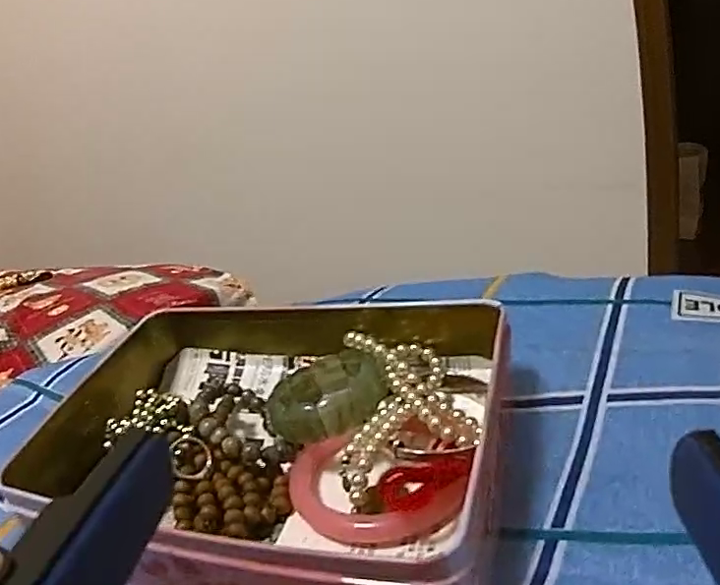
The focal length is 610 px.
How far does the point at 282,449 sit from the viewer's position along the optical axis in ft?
0.86

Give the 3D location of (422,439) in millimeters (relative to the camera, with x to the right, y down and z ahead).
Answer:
(25, 61, 243)

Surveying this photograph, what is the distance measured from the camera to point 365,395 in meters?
0.26

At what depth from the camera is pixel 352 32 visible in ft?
4.12

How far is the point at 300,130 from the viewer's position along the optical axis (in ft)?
4.62

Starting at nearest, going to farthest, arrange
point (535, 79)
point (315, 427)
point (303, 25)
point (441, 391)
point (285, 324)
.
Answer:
point (315, 427), point (441, 391), point (285, 324), point (535, 79), point (303, 25)

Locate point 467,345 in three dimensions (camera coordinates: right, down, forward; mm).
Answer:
(53, 27, 295)

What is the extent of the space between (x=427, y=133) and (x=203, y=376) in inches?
42.27

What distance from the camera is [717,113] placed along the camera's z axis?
7.664 feet

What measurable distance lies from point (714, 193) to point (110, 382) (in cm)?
242.5

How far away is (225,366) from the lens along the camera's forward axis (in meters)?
0.34

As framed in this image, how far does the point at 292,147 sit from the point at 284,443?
4.101ft

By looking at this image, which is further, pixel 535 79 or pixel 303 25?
pixel 303 25

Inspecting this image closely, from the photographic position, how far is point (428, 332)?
296 mm

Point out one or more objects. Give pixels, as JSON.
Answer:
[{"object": "red knotted cord", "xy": [424, 483]}, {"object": "green jade bracelet", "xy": [330, 394]}, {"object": "white pearl strand", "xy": [409, 409]}, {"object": "pink bangle", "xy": [335, 502]}]

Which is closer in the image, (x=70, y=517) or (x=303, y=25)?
(x=70, y=517)

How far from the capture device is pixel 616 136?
1159 mm

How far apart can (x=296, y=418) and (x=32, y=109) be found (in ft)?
6.19
